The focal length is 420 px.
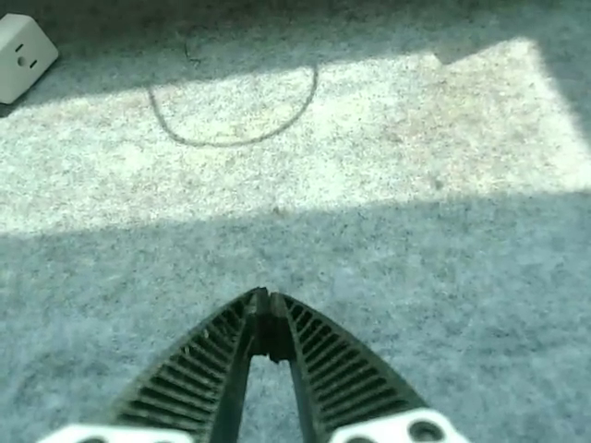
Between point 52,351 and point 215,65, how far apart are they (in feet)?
0.573

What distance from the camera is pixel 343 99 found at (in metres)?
0.226

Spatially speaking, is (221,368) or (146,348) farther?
(146,348)

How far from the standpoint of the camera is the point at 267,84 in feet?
0.782

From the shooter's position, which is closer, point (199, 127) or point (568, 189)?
point (568, 189)

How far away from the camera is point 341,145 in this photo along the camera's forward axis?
21.0 centimetres

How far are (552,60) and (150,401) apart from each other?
0.251m

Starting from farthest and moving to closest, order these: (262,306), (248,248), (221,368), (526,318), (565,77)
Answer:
1. (565,77)
2. (248,248)
3. (526,318)
4. (262,306)
5. (221,368)

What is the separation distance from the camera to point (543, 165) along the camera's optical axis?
0.192m

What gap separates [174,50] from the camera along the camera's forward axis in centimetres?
26.2

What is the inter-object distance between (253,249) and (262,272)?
12mm

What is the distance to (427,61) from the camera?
236mm

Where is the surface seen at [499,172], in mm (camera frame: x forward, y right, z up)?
(193, 88, 23)

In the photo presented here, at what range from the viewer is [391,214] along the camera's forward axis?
0.611 feet

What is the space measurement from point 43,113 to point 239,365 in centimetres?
22.3

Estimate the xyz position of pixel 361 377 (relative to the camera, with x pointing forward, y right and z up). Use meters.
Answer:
(0.090, 0.012, -0.033)

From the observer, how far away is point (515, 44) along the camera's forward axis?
23.6 centimetres

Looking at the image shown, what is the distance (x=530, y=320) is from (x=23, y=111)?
28.7cm

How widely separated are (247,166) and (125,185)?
6.3 centimetres

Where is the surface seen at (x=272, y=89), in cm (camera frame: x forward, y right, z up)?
(23.6, -1.9, 7.5)

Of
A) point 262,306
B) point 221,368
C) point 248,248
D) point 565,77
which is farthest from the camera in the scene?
point 565,77

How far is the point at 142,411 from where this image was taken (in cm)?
8.0
